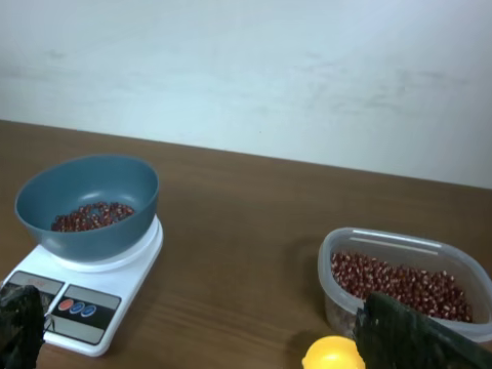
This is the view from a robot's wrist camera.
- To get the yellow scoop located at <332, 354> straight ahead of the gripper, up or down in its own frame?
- It's down in the gripper's frame.
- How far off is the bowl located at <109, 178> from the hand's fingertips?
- About 16.1 inches straight-line.
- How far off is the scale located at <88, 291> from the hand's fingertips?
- About 12.6 inches straight-line.
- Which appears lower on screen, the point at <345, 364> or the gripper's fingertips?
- The point at <345, 364> is lower in the image.
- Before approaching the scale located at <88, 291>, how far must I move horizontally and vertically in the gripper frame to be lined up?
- Move 5.2 inches to the left and 7.6 inches down.
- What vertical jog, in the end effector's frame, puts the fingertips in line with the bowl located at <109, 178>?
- In the tool frame, the vertical correction needed to align with the bowl located at <109, 178> is 4.7 inches down.
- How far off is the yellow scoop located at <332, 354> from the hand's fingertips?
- About 10.1 inches straight-line.
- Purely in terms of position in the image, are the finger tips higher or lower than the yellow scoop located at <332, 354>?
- The finger tips are higher in the image.
